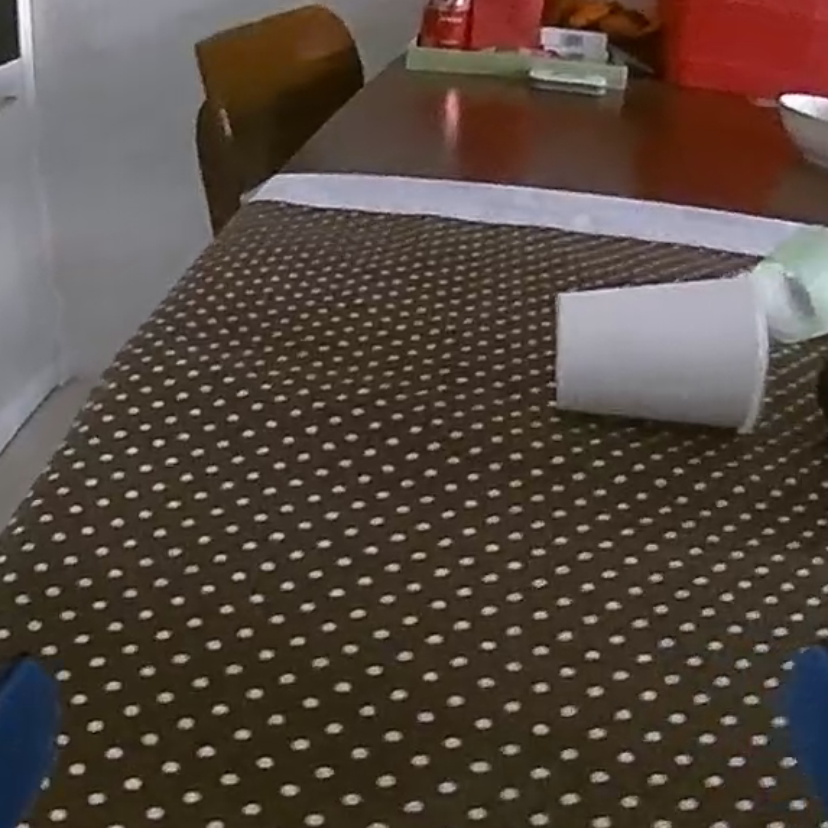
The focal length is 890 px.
- Suppose the white cup at pixel (679,350) gets bumped leftward in the photo. Does that move it toward the centre?
= yes
- The white cup at pixel (679,350) sits toward which compass direction, east or west, if this photo was taken with the camera level and looking south?
= west
